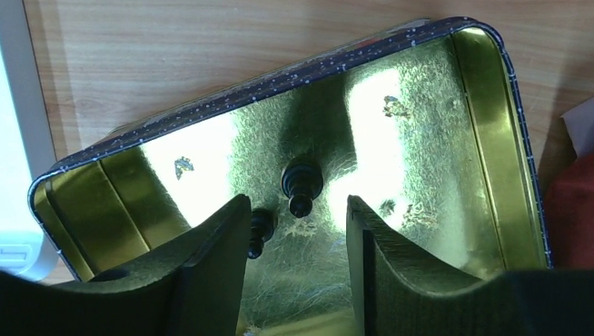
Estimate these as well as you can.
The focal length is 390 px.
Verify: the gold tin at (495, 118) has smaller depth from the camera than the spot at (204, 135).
Yes
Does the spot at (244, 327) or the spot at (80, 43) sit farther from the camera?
The spot at (244, 327)
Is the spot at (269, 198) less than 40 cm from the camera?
Yes
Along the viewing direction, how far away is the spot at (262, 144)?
18 cm
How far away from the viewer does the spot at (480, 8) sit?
16 cm
